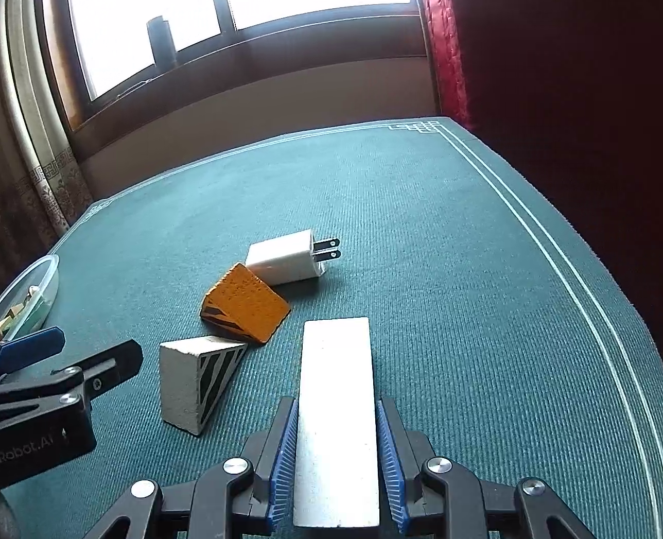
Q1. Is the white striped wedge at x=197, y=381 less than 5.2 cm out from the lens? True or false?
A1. False.

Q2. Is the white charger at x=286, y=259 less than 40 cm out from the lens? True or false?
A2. True.

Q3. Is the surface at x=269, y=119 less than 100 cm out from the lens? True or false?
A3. True.

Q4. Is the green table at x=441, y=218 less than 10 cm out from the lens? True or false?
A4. False.

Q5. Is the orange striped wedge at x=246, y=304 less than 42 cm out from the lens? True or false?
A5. True.

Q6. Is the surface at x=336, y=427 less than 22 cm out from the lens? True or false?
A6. True.

